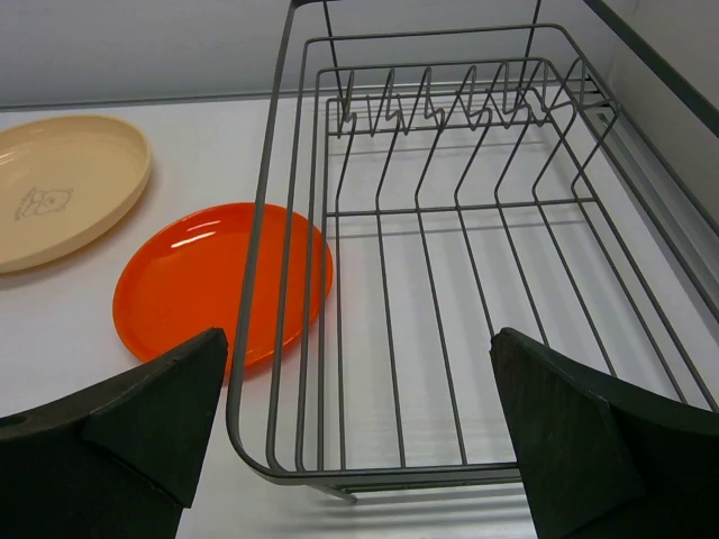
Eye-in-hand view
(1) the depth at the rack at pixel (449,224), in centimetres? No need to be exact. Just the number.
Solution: 35
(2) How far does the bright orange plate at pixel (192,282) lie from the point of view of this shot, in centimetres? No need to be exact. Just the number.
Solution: 32
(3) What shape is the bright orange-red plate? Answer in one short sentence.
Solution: The plate is round.
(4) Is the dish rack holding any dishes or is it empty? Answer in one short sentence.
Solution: The dish rack is empty.
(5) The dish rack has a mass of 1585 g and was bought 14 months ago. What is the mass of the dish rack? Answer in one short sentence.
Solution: The dish rack has a mass of 1585 g.
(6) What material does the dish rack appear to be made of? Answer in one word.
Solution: Metal
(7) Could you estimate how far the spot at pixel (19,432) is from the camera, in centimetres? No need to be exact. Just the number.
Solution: 7
